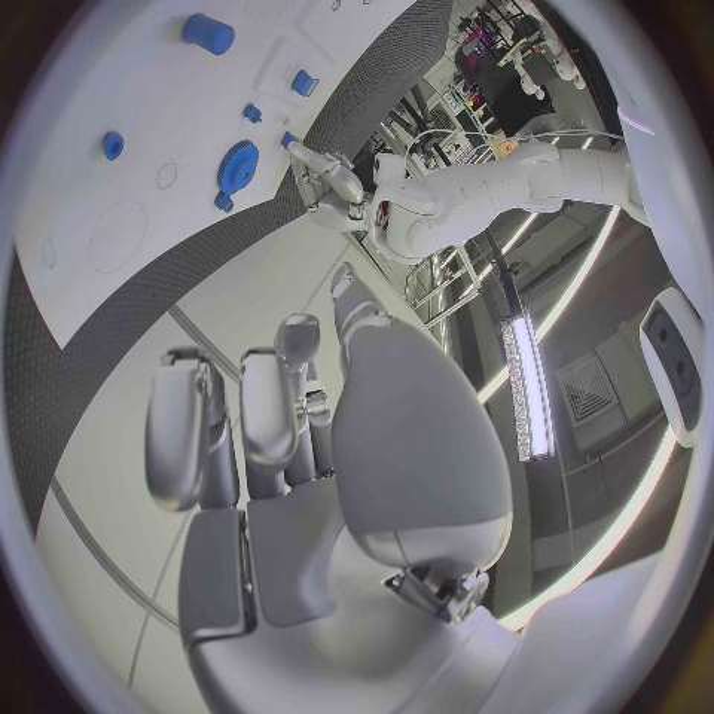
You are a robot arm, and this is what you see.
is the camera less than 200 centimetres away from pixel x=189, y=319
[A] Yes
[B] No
[A] Yes
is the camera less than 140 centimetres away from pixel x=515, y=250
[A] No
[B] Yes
[A] No
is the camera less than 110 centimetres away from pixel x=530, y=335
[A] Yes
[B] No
[A] Yes
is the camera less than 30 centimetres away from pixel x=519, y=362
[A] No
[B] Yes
[A] No
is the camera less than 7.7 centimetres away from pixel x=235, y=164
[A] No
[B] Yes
[A] No
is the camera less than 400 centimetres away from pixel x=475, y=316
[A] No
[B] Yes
[B] Yes
